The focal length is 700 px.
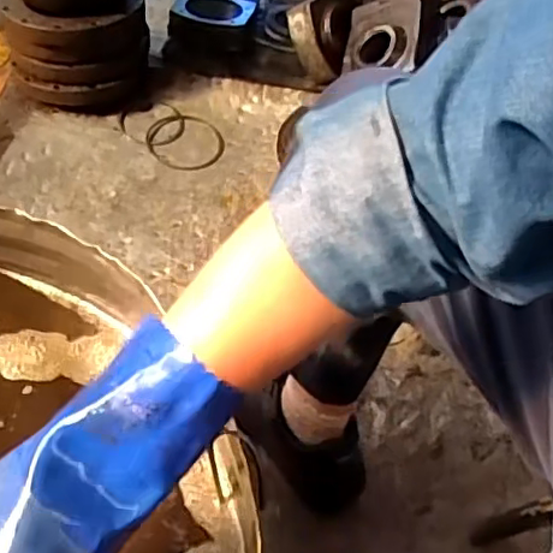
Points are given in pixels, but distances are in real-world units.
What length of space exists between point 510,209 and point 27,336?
1.484 feet

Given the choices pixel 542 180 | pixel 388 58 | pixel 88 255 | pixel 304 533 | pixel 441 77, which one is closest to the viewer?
pixel 542 180

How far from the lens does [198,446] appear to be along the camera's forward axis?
37.5 centimetres

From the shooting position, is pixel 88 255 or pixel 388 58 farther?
pixel 388 58

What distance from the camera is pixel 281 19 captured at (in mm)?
1303

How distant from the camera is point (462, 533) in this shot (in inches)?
34.05

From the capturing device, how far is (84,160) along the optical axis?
1.104 metres

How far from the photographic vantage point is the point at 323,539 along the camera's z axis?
2.678ft

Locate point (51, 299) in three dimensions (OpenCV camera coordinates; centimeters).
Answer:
(-20.7, 2.2, 62.6)

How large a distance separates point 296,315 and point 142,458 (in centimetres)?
11.0

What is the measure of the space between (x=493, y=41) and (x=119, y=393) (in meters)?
0.244

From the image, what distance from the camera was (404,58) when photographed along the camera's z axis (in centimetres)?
123.1

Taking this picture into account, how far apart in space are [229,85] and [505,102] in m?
1.026

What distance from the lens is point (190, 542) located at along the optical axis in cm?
52.6

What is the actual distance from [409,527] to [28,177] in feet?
2.413

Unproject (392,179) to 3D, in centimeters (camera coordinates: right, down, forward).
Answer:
(5.0, -4.3, 31.3)

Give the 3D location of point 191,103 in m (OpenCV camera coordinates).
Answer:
(-0.150, -0.306, 1.207)

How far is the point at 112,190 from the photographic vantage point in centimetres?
108.0

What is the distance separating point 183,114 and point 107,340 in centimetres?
67.9

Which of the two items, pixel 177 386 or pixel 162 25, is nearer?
pixel 177 386

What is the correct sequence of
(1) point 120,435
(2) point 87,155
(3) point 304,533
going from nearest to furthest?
1. (1) point 120,435
2. (3) point 304,533
3. (2) point 87,155

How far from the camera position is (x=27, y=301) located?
62.1cm
